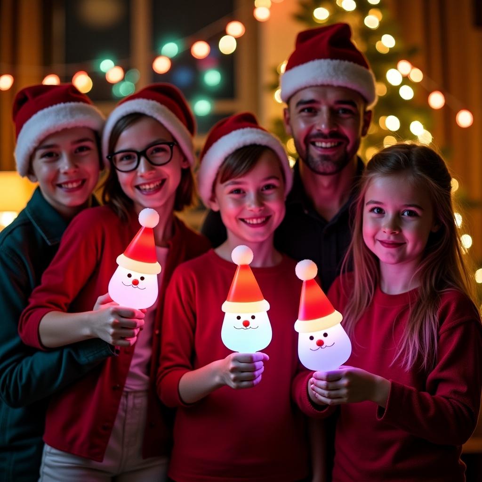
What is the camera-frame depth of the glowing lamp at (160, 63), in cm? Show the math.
Opposite edges: (152, 64), (171, 64)
Actual size parallel to the image plane ≈ 13.7 cm
Size in pixels = 171 - 152 = 19 px
Focal length ≈ 590 px
Depth = focal length · actual size / size in pixels = 590 · 13.7 / 19 = 425.4 cm
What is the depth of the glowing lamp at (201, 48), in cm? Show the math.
Opposite edges: (190, 49), (210, 49)
Actual size parallel to the image plane ≈ 14.1 cm
Size in pixels = 210 - 190 = 20 px
Depth = focal length · actual size / size in pixels = 590 · 14.1 / 20 = 415.9 cm
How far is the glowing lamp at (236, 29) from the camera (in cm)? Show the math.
Opposite edges: (225, 29), (245, 29)
Actual size parallel to the image plane ≈ 15.1 cm
Size in pixels = 245 - 225 = 20 px
Depth = focal length · actual size / size in pixels = 590 · 15.1 / 20 = 445.4 cm
